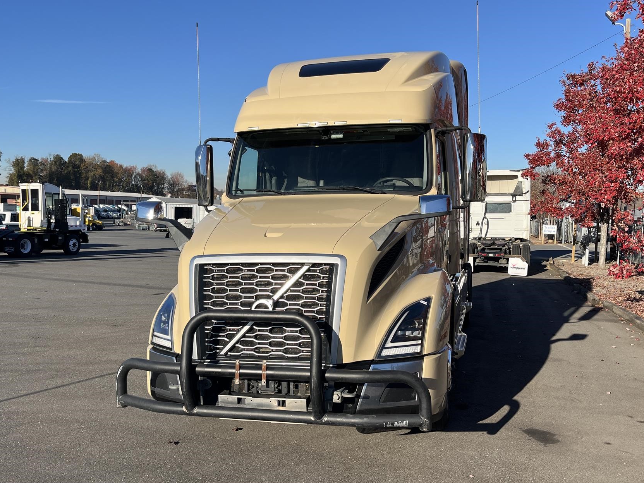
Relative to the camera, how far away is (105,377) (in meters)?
6.66

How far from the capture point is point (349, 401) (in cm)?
399

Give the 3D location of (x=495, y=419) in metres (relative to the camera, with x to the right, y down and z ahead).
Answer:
(1.57, 1.61, 5.34)

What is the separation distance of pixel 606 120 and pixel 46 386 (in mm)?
10996

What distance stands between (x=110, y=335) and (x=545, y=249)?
31989mm

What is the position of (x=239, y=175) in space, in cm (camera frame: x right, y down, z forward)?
(-79, -64, 576)

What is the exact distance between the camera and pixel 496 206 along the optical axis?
66.2 feet

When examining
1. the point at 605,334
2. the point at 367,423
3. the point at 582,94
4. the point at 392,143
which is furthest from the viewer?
the point at 582,94

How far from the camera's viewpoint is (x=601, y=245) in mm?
19903

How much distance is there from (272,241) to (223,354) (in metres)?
0.86

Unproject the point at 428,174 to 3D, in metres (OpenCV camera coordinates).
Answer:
(0.97, -0.60, 5.34)

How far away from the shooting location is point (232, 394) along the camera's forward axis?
13.3 feet

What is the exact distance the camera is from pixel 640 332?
9.69 meters

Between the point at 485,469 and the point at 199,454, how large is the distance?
2143mm

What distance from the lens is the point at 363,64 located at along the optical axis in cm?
602

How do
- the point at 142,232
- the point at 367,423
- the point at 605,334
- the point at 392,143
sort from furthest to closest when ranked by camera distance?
the point at 142,232
the point at 605,334
the point at 392,143
the point at 367,423

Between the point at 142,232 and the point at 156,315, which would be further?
the point at 142,232

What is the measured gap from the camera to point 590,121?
559 inches

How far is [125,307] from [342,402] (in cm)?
883

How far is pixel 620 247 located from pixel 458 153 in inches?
260

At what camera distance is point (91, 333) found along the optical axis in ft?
30.0

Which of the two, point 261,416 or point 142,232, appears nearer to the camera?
point 261,416
